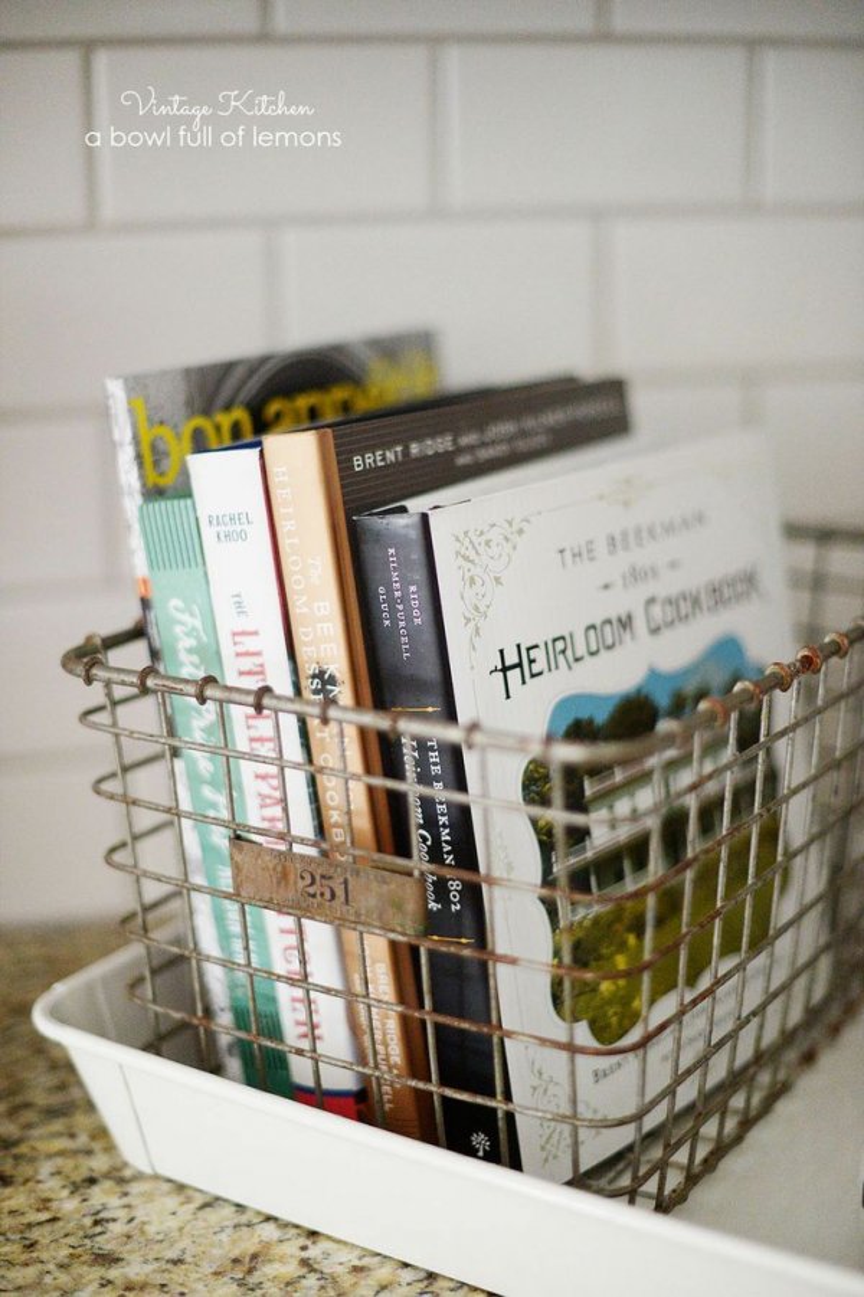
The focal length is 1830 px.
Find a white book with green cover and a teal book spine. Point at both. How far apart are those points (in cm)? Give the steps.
White book with green cover: at (605, 668), depth ≈ 67.5 cm
Teal book spine: at (209, 769), depth ≈ 66.7 cm
Difference in the image plane ≈ 15.0 cm
Depth difference = 67.5 − 66.7 = 0.8 cm
Straight-line distance = √(difference in the image plane² + depth difference²) = √(15.0² + 0.8²) = 15.0 cm
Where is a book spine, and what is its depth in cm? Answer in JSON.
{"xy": [344, 747], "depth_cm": 61.7}
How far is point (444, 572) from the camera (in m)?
0.615
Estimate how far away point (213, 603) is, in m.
0.649
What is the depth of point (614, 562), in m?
0.684
